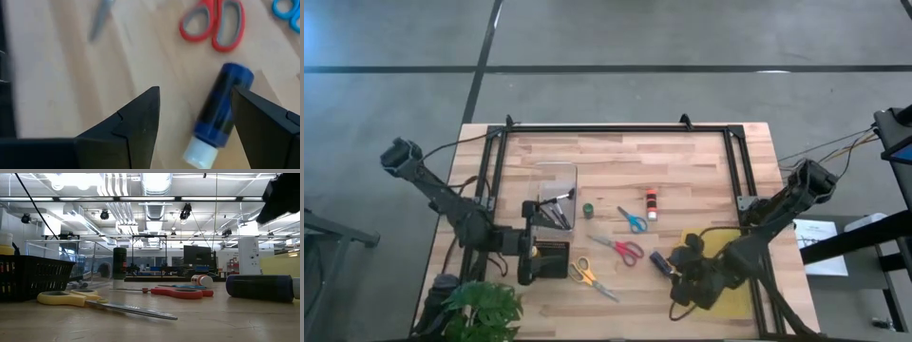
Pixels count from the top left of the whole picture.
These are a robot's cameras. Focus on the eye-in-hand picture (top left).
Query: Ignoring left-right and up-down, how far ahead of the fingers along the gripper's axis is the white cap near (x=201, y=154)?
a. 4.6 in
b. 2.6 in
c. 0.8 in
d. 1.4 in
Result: d
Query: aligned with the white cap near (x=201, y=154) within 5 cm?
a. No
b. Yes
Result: a
